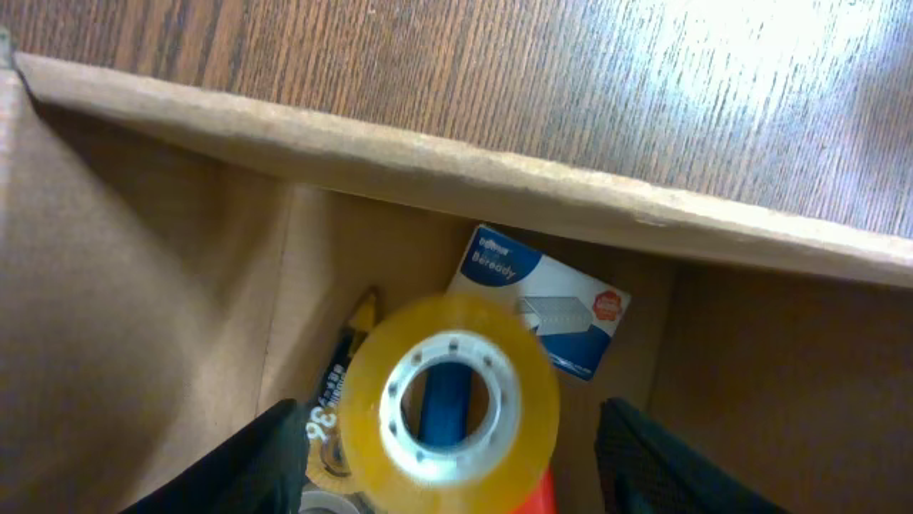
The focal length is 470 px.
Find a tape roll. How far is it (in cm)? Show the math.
Pixel: (471, 477)
Edge pixels: (341, 404), (558, 404)
Span in pixels = 558 - 341 = 217 px
Physical span: about 5.4 cm
Distance from the camera = focal length * physical span / span in pixels = 470 * 5.4 / 217 = 11.7 cm
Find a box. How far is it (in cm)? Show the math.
Pixel: (568, 306)
Edge pixels: (459, 267), (611, 339)
Span in pixels = sqrt((611 - 459)^2 + (339 - 267)^2) = 168 px
Physical span: about 5.0 cm
Distance from the camera = focal length * physical span / span in pixels = 470 * 5.0 / 168 = 14.0 cm
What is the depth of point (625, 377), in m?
0.156
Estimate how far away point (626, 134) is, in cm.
15.2
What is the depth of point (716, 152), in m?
0.154
